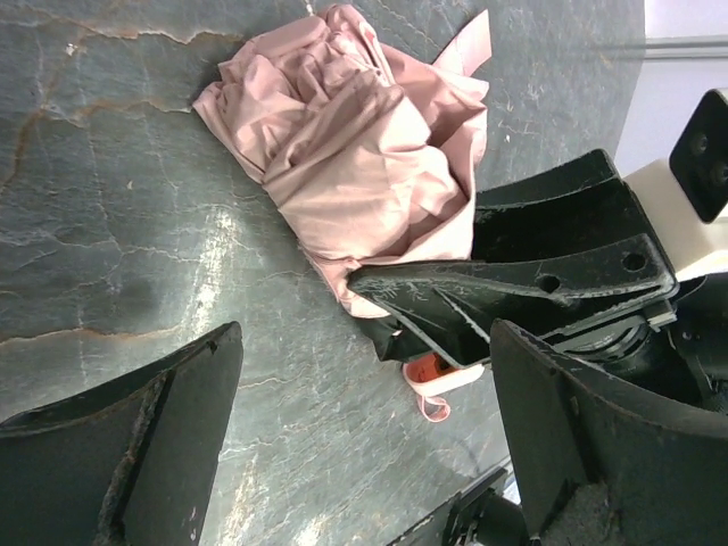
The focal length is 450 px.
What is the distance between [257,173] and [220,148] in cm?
1.6

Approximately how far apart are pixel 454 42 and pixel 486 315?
16.3 centimetres

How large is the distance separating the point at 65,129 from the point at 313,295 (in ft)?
0.396

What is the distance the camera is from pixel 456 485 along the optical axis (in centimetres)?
49.0

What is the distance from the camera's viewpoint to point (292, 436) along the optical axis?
0.228 metres

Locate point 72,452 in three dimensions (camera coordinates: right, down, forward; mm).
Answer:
(-43, 26, 64)

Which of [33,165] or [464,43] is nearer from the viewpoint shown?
[33,165]

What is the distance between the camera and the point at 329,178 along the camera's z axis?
5.61 inches

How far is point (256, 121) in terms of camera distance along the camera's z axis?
13.5 centimetres

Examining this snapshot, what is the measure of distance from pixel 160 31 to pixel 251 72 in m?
0.028

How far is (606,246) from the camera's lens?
17.7cm

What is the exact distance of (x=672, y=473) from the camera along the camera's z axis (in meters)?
0.059

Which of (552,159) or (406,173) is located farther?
(552,159)

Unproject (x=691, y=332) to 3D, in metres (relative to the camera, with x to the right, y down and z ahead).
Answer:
(0.157, 0.029, 0.216)

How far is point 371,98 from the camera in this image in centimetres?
12.8

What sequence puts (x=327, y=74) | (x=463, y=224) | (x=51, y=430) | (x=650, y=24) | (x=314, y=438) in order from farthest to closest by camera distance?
(x=650, y=24) > (x=314, y=438) > (x=463, y=224) > (x=327, y=74) > (x=51, y=430)

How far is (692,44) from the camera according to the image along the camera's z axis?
29.55 inches

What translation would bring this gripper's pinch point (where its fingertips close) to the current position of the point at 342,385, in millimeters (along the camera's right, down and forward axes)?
(-14, 44, 105)

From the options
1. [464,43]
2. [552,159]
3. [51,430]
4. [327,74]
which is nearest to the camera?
[51,430]

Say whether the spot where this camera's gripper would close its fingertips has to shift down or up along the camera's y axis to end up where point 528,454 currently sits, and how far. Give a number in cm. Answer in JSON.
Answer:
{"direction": "down", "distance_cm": 2.6}

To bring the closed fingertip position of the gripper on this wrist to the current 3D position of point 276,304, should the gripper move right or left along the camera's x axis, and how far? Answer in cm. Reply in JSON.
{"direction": "left", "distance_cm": 3.9}

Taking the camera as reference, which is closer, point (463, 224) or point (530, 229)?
point (463, 224)

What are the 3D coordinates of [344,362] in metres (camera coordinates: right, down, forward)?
(-0.015, 0.049, 0.249)

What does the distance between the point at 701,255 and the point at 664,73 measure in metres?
0.796

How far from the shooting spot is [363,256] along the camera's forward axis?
0.176 meters

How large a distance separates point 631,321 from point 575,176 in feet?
0.226

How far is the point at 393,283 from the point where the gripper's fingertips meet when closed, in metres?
0.040
